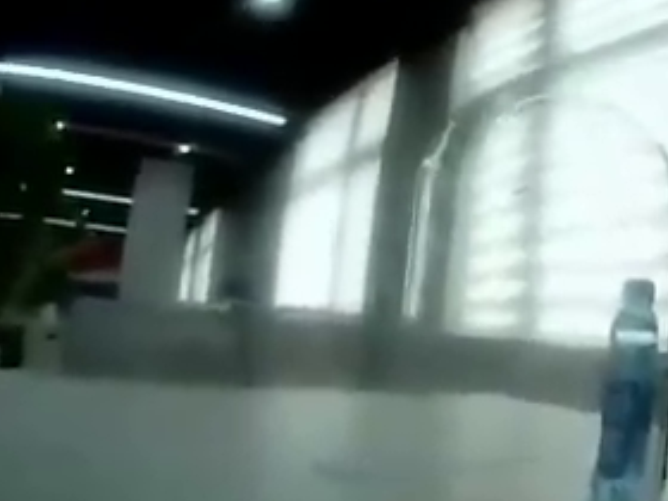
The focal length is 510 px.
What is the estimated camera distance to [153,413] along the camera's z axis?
0.709 meters

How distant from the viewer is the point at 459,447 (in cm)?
63.5

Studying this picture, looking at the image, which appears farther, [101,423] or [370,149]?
[370,149]

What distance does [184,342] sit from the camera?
107.8 centimetres

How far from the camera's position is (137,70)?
3.646m

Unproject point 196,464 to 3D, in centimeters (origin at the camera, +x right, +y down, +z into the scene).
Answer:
(-15.1, 20.2, 47.1)

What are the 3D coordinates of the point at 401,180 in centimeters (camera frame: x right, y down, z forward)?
(38.1, -40.9, 292.0)

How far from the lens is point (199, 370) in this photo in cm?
107.5

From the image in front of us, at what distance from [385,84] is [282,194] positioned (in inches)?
65.36

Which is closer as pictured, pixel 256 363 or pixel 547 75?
pixel 256 363

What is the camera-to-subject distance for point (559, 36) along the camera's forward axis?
202.0 centimetres

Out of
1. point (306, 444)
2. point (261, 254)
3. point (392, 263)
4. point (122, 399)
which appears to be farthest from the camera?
point (261, 254)

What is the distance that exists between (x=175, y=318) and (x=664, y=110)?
165.2 centimetres

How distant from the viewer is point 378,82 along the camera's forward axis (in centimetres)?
354.6

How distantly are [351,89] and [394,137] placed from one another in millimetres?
1037

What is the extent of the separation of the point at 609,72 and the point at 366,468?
73.10 inches

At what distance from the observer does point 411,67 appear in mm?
3156

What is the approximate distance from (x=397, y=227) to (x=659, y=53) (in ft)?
5.507

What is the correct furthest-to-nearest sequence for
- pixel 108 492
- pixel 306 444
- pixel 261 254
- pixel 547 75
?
pixel 261 254 → pixel 547 75 → pixel 306 444 → pixel 108 492

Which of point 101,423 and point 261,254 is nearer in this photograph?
point 101,423

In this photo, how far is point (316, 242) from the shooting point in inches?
149.36

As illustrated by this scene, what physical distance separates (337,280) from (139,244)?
2.675 metres

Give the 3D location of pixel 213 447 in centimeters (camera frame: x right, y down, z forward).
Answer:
(-15.0, 21.4, 54.5)
